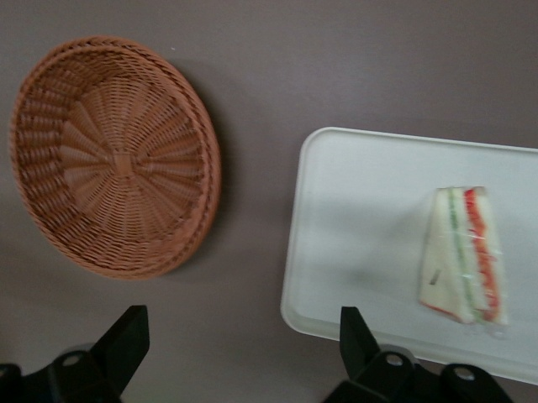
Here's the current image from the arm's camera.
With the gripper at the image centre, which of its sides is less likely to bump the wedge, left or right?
left

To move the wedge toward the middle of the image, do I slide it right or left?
left

